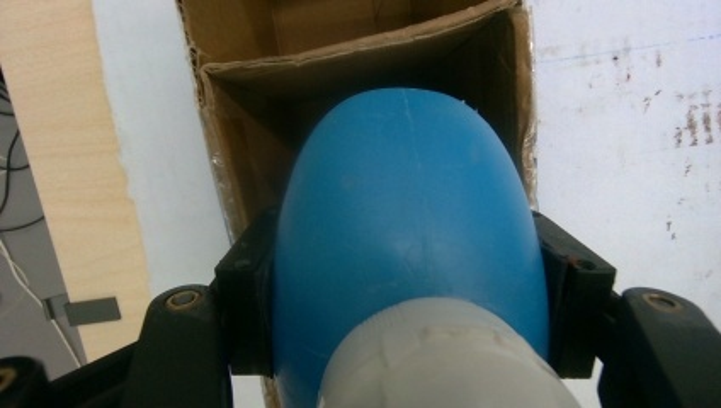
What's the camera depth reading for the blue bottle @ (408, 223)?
2.8 inches

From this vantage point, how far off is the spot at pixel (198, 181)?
11.3 inches

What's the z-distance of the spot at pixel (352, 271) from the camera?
2.7 inches

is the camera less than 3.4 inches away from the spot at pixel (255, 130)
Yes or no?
no

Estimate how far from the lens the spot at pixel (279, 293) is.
3.0 inches

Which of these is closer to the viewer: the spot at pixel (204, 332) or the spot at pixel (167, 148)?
the spot at pixel (204, 332)

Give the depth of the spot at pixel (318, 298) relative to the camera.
2.8 inches

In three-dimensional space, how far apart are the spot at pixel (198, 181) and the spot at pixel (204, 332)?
9.9 inches

